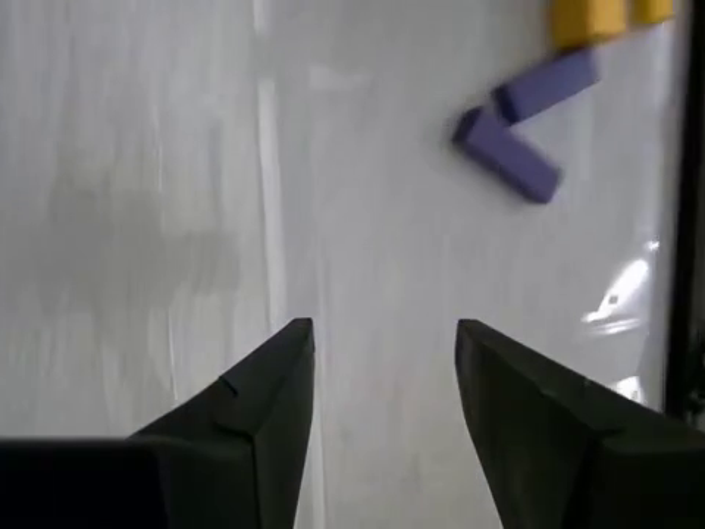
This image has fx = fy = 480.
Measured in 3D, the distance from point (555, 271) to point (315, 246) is 0.177 meters.
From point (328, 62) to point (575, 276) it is 0.222 meters.
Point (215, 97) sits 0.228 meters from the camera.
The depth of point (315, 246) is 0.255 meters.
